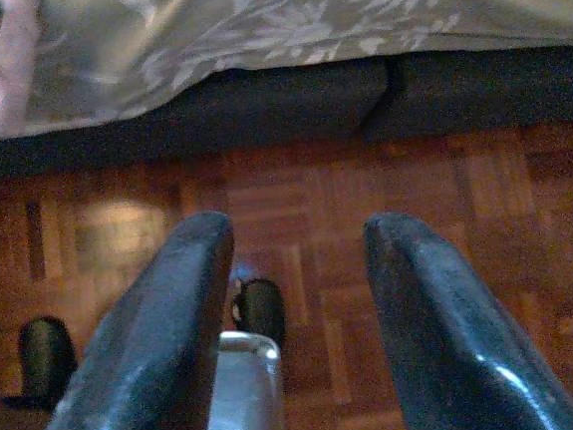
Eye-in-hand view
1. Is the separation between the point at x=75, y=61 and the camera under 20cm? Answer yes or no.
No.
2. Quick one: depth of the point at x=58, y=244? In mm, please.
669mm.
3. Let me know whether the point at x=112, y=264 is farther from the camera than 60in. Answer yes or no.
No.
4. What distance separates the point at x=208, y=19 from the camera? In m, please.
0.292m.
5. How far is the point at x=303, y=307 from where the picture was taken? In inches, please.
26.5in.
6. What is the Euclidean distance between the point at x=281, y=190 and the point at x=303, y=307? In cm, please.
20.2cm.
